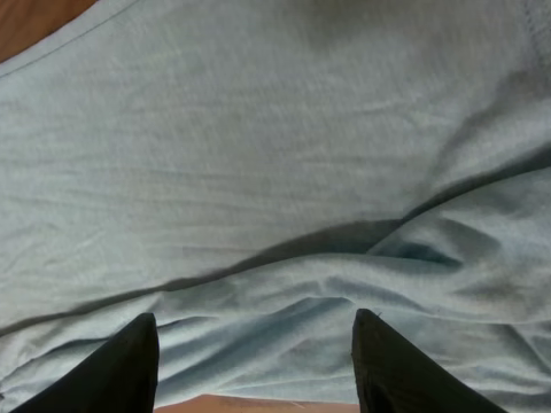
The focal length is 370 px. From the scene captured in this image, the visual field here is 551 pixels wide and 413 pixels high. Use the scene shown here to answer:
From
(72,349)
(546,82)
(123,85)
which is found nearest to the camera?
(546,82)

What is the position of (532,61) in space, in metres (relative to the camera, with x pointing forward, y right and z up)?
(0.156, 0.103, 0.059)

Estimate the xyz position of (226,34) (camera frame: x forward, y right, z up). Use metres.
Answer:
(0.186, -0.025, 0.087)

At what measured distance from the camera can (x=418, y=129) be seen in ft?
0.575

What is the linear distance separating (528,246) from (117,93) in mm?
229

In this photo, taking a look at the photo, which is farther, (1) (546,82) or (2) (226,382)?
(2) (226,382)

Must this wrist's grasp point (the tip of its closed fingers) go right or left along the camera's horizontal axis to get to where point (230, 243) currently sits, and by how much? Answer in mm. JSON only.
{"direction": "left", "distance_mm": 22}

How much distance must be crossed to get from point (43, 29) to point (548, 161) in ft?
0.904

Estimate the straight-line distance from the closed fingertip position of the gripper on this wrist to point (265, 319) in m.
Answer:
0.145

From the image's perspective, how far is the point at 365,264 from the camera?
20.4cm

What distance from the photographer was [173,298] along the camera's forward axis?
251 mm

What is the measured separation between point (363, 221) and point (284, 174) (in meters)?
0.048

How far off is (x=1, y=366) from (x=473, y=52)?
1.490 feet

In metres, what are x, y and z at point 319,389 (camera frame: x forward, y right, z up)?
(0.240, 0.028, -0.117)

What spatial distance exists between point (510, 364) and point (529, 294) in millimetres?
42

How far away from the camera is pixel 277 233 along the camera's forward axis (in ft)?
0.700

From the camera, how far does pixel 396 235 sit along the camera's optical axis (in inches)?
7.64

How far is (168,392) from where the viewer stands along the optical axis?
26.9cm

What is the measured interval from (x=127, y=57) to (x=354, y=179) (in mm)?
142

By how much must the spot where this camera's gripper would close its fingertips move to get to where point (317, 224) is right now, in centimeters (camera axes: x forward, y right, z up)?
(11.0, 2.9, 2.5)

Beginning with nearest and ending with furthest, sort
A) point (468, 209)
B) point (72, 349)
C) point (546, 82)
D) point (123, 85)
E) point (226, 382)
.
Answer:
point (546, 82), point (468, 209), point (123, 85), point (226, 382), point (72, 349)

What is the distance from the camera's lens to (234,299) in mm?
237

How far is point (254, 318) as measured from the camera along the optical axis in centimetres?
23.7

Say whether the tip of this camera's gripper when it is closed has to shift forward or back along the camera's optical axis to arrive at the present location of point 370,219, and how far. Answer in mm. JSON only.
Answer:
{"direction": "forward", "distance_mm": 101}

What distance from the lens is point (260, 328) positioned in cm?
23.8

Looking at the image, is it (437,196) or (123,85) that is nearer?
(437,196)
